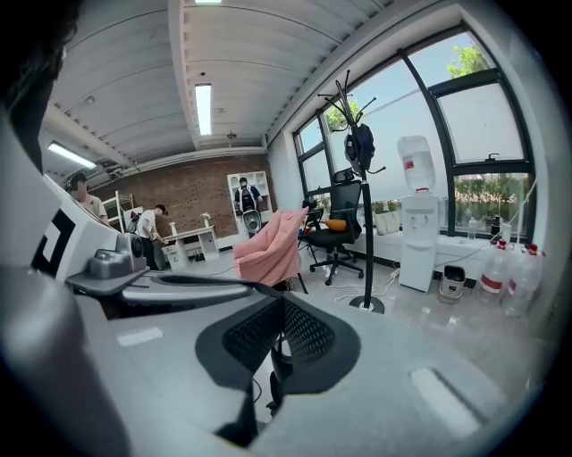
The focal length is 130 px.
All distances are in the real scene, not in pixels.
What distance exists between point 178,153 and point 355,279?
4352mm

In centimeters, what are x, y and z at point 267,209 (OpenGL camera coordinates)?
(-44.7, 45.1, -361.8)

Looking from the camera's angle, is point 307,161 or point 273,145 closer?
point 307,161

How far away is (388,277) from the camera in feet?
3.81

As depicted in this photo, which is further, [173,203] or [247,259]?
[173,203]

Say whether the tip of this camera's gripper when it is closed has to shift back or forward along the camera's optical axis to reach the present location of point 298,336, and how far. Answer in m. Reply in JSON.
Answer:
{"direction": "back", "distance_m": 0.030}

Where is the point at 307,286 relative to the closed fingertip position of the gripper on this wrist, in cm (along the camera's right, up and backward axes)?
(26.7, -60.9, -128.4)

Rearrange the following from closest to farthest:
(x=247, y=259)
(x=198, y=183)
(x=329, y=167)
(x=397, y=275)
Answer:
(x=247, y=259) < (x=397, y=275) < (x=329, y=167) < (x=198, y=183)

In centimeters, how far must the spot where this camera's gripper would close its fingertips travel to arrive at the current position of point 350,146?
97.8

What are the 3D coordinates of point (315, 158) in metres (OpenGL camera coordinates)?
(0.632, 1.343, -2.475)

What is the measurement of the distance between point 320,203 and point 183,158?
3.41 meters

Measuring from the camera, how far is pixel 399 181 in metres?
1.30

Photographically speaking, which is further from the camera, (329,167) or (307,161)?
(307,161)

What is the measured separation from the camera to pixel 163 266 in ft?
7.41

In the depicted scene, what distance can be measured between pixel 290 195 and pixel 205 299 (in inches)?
122.85

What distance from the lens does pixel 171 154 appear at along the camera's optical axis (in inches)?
100.64

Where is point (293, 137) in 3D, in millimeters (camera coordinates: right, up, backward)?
(222, 2069, -2829)

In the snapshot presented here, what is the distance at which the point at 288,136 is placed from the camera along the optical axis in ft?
9.09

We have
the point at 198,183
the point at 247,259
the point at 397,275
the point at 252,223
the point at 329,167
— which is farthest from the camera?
the point at 198,183

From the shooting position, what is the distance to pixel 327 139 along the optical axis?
6.775ft

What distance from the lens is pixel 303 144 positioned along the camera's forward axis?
2.76 m

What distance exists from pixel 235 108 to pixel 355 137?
2463 mm

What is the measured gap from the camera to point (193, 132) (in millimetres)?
1987

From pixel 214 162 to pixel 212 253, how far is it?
7.486 ft

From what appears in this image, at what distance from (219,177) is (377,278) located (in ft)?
12.38

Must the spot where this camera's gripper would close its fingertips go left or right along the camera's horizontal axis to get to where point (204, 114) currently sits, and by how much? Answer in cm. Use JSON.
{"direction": "left", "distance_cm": 117.3}

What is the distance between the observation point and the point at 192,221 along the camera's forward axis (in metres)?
2.99
